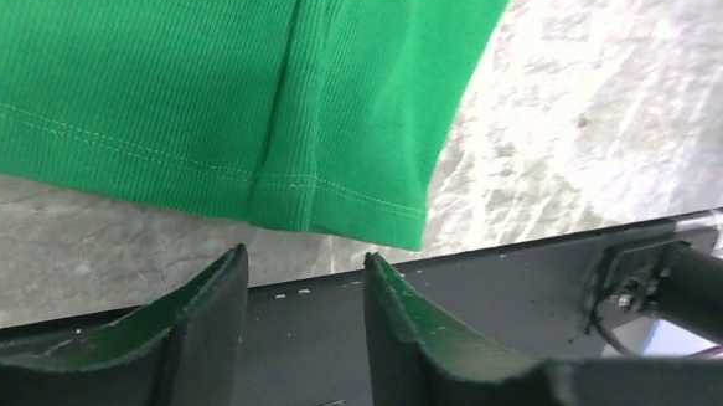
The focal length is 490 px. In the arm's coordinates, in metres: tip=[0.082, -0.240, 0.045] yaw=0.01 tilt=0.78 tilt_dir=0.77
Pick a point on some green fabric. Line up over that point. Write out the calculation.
Green fabric: at (258, 63)
Going straight down, the gripper lands at: (261, 230)
Offset right in the picture: about 0.005 m
Offset up in the picture: about 0.056 m
Picture right, in the arm's axes = (cos(yaw), sin(yaw)) = (cos(0.01), sin(0.01)) = (1.000, 0.010)
Picture up, in the arm's axes = (-sin(yaw), cos(yaw)) = (-0.010, 1.000)
Move = offset right * picture right + offset up * picture up = 0.005 * (1.000, 0.010) + 0.056 * (-0.010, 1.000) = (0.004, 0.056) m
Goal = tip + move = (0.082, -0.240) + (0.004, 0.056) = (0.086, -0.184) m
Distance to move = sqrt(0.004^2 + 0.056^2) = 0.056 m
Lined up before the move (within 0.02 m)? 0.056 >= 0.02, so no
